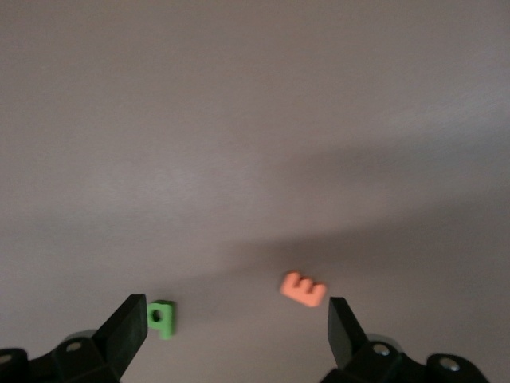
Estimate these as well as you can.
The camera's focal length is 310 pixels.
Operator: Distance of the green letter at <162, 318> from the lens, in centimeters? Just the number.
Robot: 27.6
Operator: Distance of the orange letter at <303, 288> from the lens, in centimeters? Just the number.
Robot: 25.8
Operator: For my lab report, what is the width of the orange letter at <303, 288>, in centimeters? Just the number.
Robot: 2.2
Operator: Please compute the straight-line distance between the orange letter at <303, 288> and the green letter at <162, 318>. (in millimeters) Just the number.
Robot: 129
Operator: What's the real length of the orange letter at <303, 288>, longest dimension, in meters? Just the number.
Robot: 0.037
